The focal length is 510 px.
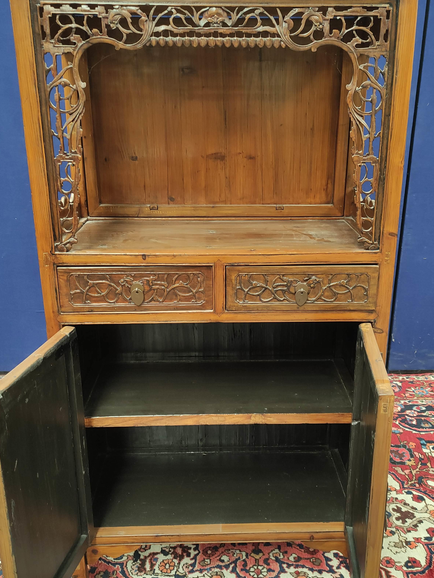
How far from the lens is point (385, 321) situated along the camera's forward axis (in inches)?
59.0

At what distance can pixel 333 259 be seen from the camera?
57.0 inches

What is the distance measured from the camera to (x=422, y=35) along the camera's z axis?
2453 mm

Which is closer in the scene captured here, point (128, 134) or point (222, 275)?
point (222, 275)

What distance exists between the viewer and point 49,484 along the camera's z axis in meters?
1.32

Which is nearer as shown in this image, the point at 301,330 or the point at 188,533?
the point at 188,533

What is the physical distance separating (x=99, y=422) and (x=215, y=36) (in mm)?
1147

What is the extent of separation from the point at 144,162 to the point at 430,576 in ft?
5.54

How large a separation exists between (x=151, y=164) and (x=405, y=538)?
1.61 metres

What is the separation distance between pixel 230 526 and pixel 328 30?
1449 millimetres

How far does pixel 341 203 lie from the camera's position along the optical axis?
1834mm

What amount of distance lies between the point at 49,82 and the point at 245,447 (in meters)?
1.93

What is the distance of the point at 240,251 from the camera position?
1447mm

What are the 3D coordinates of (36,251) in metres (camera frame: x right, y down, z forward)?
(-0.97, -0.20, 2.80)

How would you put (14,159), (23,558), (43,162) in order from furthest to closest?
(14,159) → (43,162) → (23,558)

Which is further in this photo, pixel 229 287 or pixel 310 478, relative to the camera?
pixel 310 478

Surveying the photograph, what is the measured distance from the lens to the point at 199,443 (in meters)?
2.01

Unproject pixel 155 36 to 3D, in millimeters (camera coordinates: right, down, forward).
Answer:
(-189, -784, 1639)

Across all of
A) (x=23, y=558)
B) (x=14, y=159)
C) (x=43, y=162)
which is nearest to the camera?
(x=23, y=558)

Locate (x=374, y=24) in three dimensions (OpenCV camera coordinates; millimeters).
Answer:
(475, -792, 1556)

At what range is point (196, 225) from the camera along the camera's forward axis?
176 centimetres

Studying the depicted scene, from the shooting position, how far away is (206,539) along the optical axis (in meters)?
1.58

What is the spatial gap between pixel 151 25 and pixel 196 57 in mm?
452
